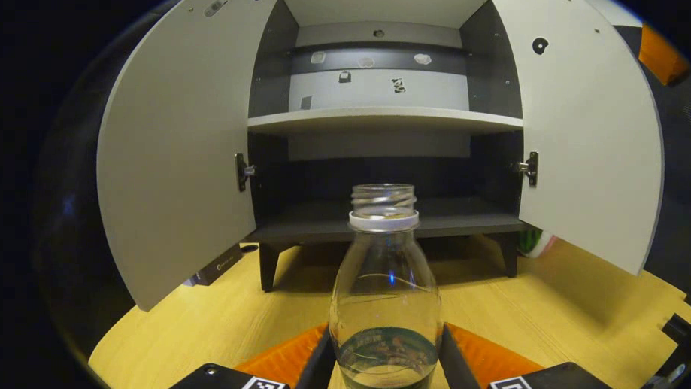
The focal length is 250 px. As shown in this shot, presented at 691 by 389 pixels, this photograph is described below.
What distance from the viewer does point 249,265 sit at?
51.1cm

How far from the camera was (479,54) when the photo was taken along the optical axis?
1.456ft

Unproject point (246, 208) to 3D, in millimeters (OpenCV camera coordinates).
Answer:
(-151, 20, 341)

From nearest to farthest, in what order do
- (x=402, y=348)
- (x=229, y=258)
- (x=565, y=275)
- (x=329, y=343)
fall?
(x=402, y=348)
(x=329, y=343)
(x=565, y=275)
(x=229, y=258)

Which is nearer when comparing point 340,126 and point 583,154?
point 583,154

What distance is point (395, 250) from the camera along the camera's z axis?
0.340ft

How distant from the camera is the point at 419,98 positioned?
0.577 meters

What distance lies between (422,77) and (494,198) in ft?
1.354

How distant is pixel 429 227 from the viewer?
0.336m

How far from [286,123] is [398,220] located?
0.298 metres

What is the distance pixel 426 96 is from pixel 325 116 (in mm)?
390

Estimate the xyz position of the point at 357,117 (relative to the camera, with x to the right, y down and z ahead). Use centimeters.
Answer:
(1.4, -12.8, 33.6)

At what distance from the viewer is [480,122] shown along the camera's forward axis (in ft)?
1.052

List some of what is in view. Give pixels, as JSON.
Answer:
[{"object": "clear bottle", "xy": [385, 303]}, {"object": "cabinet", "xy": [380, 119]}]

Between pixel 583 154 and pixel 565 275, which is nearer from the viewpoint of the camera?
pixel 583 154

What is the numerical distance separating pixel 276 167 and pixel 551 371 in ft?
1.683

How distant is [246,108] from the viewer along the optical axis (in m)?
0.332

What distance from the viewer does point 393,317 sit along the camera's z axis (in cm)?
9.4
